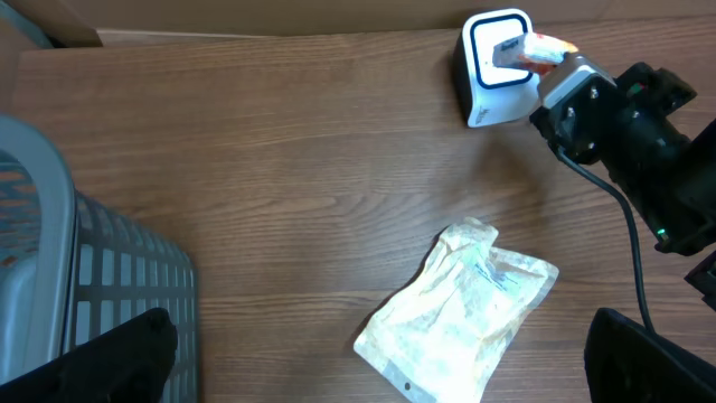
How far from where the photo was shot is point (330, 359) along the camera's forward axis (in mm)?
441

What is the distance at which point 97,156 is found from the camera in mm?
510

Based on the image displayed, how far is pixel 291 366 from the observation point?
0.440 m

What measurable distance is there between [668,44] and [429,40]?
359mm

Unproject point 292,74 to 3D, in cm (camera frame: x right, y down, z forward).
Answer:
(-9.9, -18.9, 53.6)

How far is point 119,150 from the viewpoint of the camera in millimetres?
511

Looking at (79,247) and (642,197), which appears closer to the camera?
(79,247)

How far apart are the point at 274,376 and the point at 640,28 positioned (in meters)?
0.720

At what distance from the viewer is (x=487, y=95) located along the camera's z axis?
17.83 inches

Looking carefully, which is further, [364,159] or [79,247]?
[364,159]

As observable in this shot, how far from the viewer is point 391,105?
1.712 ft

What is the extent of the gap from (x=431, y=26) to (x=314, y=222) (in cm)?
34.7

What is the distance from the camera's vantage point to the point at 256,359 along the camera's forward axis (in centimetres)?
44.3

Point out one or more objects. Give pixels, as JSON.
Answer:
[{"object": "grey slotted basket", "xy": [77, 292]}]

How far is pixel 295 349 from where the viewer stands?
1.459 feet

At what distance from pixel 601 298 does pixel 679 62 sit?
378mm

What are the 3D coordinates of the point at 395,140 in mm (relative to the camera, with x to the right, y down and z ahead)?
(50, -86, 509)
